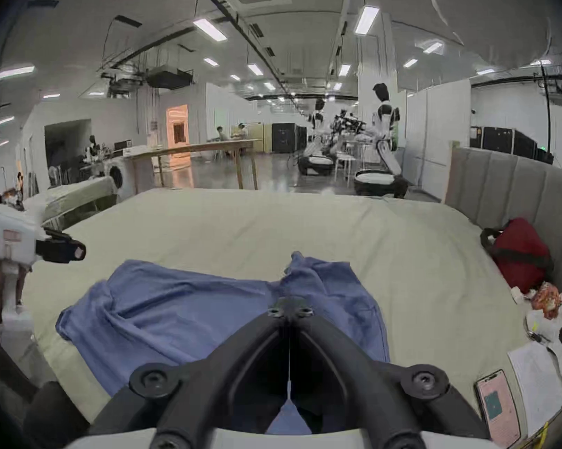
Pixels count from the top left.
Q1. Estimate the distance from the camera to point (392,108). (Unit: m)
A1. 1.76 meters.

Q2. Work out how far point (181,283) is from the camera's viewpoint. (Unit: m)
A2. 0.38 meters.

Q3. How far from point (463,212) is point (288,177), in m?
A3. 3.34 meters.

